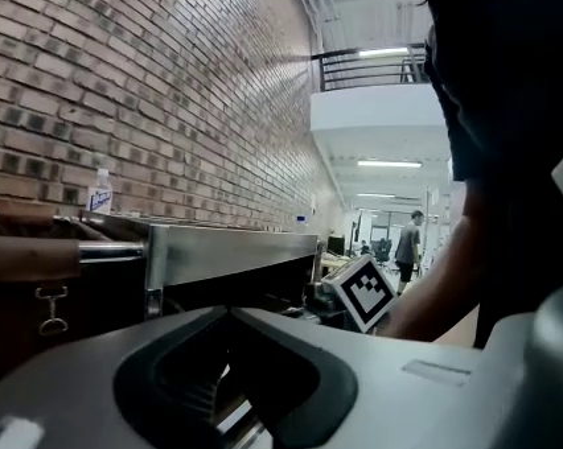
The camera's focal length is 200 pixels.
Which object lies further away from the lens, the point at (151,106) or the point at (303,126)? Answer in a sentence.
Of the point at (151,106) and the point at (303,126), the more remote from the camera is the point at (303,126).
How far off is the point at (373,221) from whoever took this picture? In cm, please. Tell me briefly.
The camera depth at the point at (373,221) is 541.2 centimetres.
Depth to the brick wall @ (135,50), please. In cm, please. Answer in a sentence.
The z-distance from the camera to the brick wall @ (135,50) is 44.3 centimetres.
